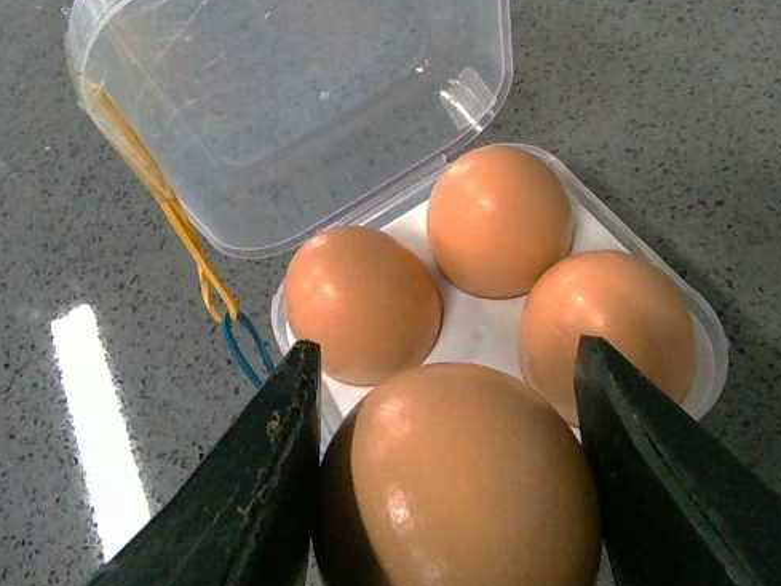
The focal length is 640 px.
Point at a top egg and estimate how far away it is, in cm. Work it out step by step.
Position in the image: (499, 214)
Edges: (443, 271), (551, 169)
Size in pixels = √((551 - 443)² + (271 - 169)²) = 149 px
True size ≈ 4.1 cm
Depth = focal length × true size / size in pixels = 640 × 4.1 / 149 = 17.6 cm
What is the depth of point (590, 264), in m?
0.149
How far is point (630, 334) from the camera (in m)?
0.138
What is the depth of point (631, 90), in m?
0.251
